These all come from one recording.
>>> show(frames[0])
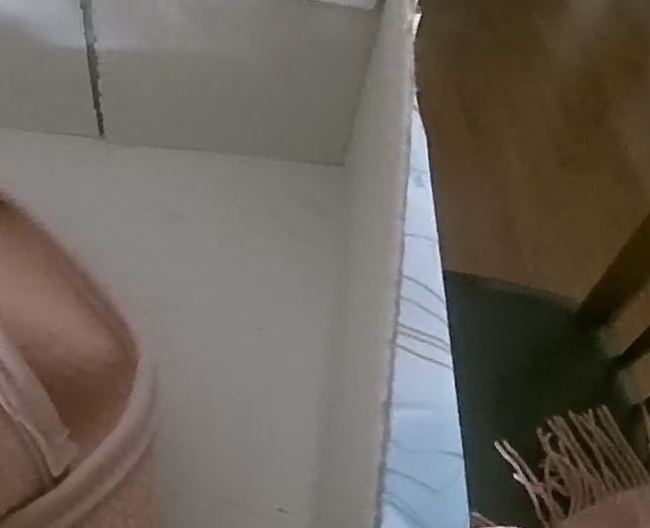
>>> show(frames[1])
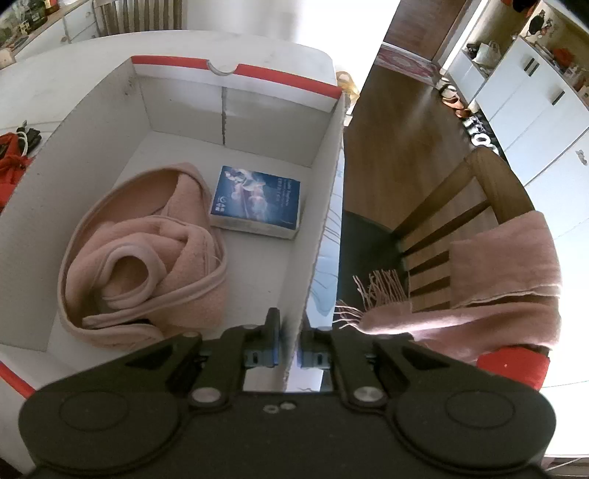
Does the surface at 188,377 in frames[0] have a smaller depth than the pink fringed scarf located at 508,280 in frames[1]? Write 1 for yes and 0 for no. 1
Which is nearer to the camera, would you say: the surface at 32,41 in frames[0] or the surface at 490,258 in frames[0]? The surface at 32,41 in frames[0].
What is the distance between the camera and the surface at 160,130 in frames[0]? 0.277 m.
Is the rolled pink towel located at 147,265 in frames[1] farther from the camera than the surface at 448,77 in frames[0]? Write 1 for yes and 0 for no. 0
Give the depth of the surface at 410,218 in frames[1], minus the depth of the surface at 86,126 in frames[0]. 0.326 m.
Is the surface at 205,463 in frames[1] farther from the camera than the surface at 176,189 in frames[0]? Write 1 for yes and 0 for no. 0
